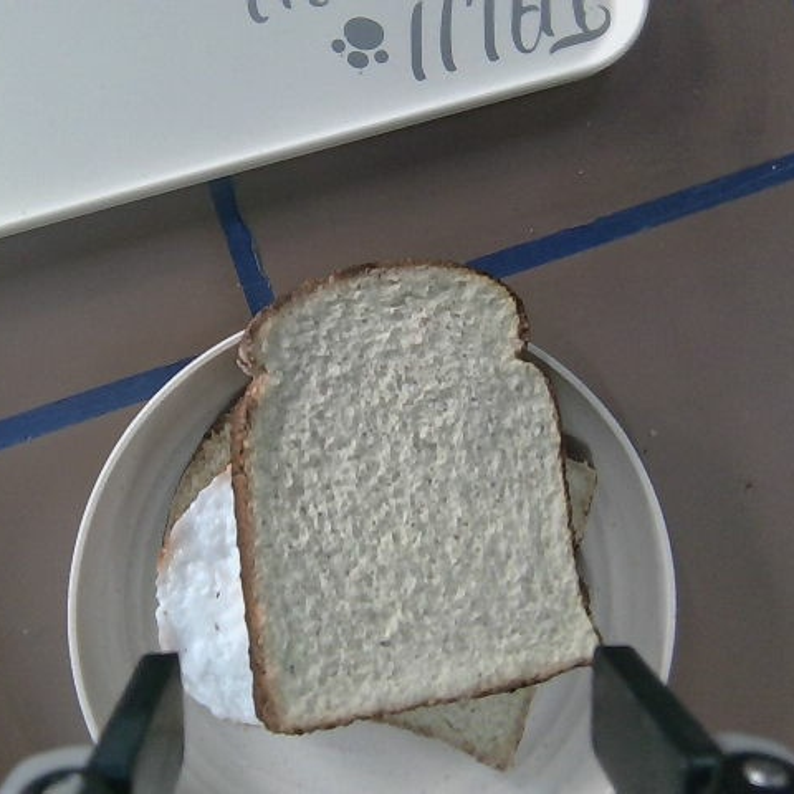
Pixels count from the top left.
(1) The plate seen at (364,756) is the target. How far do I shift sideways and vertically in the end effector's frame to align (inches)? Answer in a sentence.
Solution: To center the plate seen at (364,756) on the tool axis, the gripper moves 0.1 inches to the right and 3.1 inches down.
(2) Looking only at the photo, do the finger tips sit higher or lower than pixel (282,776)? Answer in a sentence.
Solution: The finger tips are higher in the photo.
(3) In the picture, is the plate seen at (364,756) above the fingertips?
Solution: No.
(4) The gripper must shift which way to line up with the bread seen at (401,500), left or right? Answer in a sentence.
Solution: In this image, the bread seen at (401,500) sits on the gripper's right.
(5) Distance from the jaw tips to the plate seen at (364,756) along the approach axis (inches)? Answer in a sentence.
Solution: Moving straight along its axis, the tool tip reaches the level of the plate seen at (364,756) after 4.0 inches.
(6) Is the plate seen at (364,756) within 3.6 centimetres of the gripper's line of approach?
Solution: no
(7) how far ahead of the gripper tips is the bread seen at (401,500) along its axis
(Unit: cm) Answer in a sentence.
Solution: The forward offset of the bread seen at (401,500) from the gripper's fingertips along the approach axis is 7.6 centimetres.
